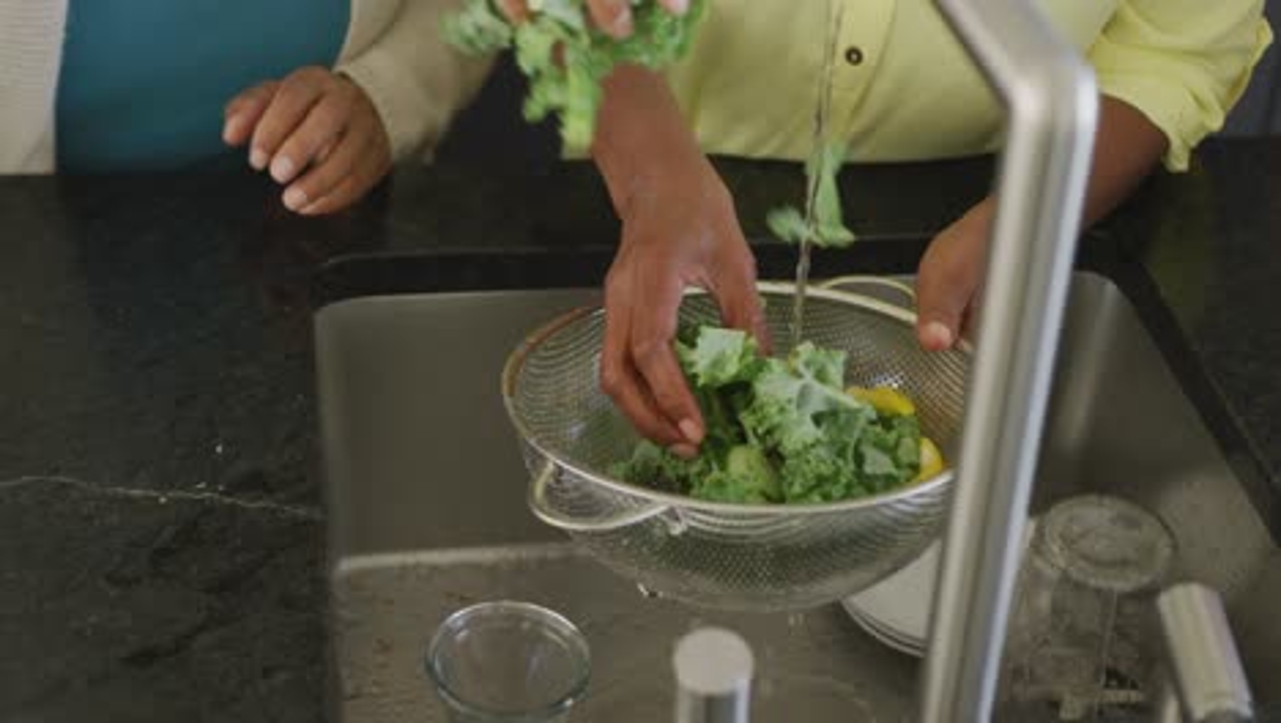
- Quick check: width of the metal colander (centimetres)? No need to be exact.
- About 24 cm, judging by the image.
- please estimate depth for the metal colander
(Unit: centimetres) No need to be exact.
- That's 150 cm.
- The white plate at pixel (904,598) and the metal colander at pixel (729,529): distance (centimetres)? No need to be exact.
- 20 cm
